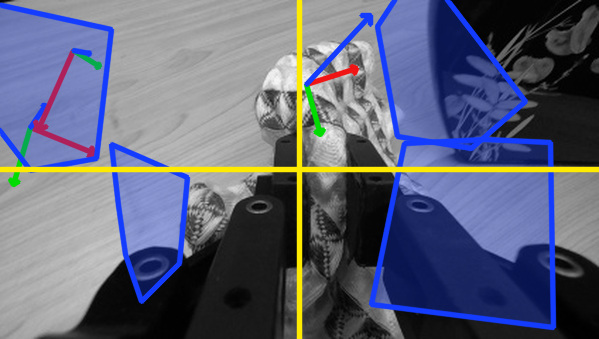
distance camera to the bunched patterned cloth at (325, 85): 115mm
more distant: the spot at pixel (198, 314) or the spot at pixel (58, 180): the spot at pixel (58, 180)
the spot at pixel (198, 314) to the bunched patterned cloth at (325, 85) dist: 90mm
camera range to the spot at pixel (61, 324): 150mm
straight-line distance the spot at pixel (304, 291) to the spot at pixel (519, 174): 187mm
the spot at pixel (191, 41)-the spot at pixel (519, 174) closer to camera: the spot at pixel (519, 174)
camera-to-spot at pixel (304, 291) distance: 89mm
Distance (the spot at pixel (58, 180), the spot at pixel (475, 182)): 270mm
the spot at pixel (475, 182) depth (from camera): 199mm
